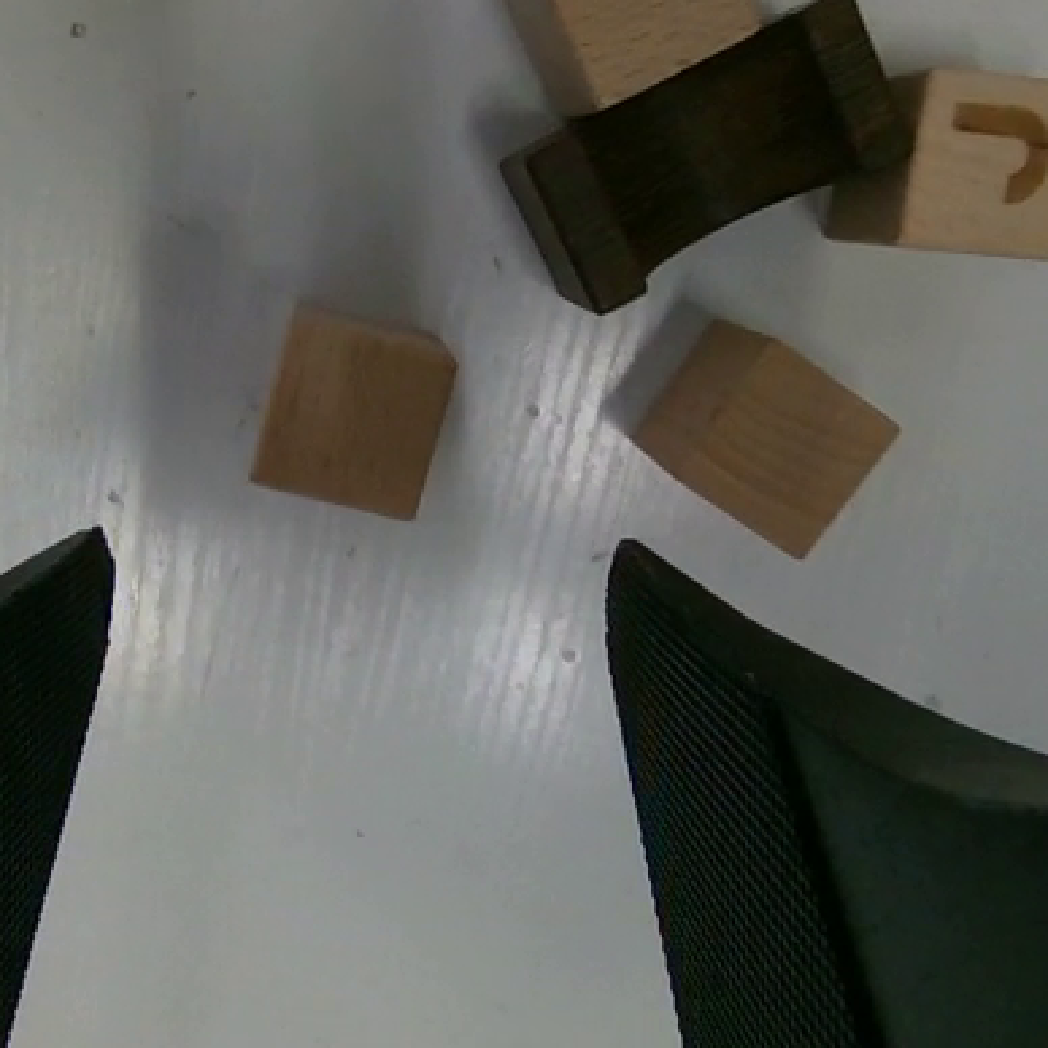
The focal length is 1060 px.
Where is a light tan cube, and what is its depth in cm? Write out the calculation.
Pixel: (984, 185)
Endpoints: (951, 249), (970, 72)
Apparent span = √((970 − 951)² + (249 − 72)²) = 178 px
Actual span ≈ 2.9 cm
Distance = focal length × actual span ÷ apparent span = 1060 × 2.9 ÷ 178 = 17.3 cm
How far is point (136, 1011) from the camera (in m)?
0.238
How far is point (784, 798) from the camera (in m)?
0.080
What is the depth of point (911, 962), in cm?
6.0
